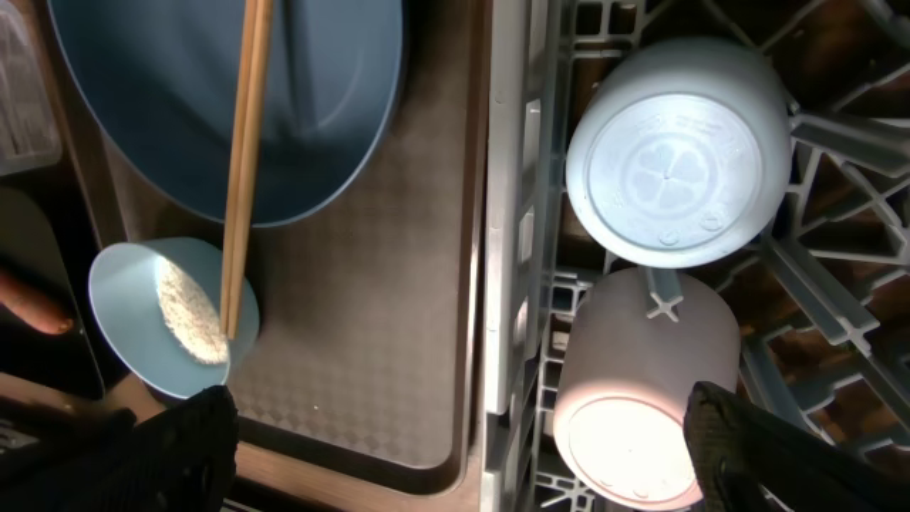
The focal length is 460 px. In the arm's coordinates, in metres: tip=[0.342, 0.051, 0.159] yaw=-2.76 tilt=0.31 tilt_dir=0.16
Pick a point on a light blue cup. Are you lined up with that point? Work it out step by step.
Light blue cup: at (144, 342)
Going straight down, the gripper lands at: (512, 287)
Gap right in the picture ~ -0.270 m
Gap up in the picture ~ -0.110 m
Picture right, in the arm's axes = (cos(yaw), sin(yaw)) = (cos(-2.76), sin(-2.76)) = (-0.928, -0.372)
Picture up, in the arm's axes = (-sin(yaw), cos(yaw)) = (0.372, -0.928)
Move = gap right * picture right + gap up * picture up = -0.270 * (-0.928, -0.372) + (-0.110) * (0.372, -0.928) = (0.210, 0.203) m
New position = tip + move = (0.342, 0.051) + (0.210, 0.203) = (0.552, 0.254) m
Length of the move = sqrt(0.210**2 + 0.203**2) = 0.292 m
Lined up (within 0.02 m)? 0.292 >= 0.02, so no
